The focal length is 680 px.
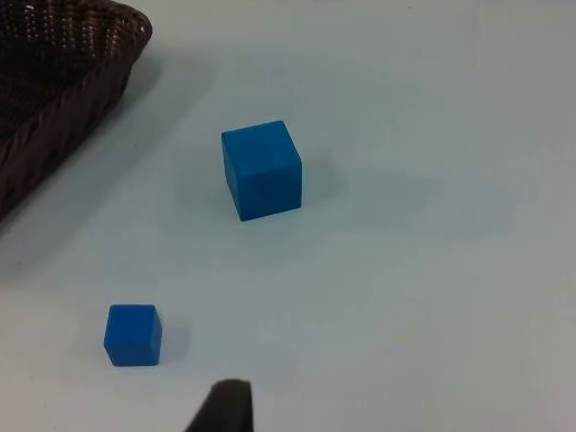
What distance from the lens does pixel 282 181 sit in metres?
0.501

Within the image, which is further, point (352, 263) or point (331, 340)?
point (352, 263)

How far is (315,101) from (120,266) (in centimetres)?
23.8

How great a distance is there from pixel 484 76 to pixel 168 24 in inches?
12.46

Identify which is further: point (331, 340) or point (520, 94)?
point (520, 94)

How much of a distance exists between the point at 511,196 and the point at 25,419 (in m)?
0.382

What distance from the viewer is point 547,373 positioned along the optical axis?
431 millimetres

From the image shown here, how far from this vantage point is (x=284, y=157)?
19.50 inches

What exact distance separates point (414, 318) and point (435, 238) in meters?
0.074

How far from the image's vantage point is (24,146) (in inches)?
19.02

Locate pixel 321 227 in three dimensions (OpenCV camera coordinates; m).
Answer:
(0.025, 0.009, 0.516)

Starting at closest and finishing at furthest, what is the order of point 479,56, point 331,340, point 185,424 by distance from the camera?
1. point 185,424
2. point 331,340
3. point 479,56

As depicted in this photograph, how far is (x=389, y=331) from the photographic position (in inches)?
17.82

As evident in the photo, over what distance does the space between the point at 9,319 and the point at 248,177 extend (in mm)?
191

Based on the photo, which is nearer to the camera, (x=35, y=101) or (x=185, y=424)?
(x=185, y=424)

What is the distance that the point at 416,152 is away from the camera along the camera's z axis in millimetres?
570

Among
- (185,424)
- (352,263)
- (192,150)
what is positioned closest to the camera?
(185,424)

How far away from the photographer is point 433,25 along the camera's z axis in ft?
2.278

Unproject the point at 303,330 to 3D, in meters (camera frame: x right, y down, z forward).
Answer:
(0.011, 0.077, 0.454)

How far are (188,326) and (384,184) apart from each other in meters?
0.197

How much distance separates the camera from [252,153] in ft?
1.634

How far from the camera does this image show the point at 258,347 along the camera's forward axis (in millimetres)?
446

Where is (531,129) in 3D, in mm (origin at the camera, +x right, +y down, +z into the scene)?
(207, -73, 587)
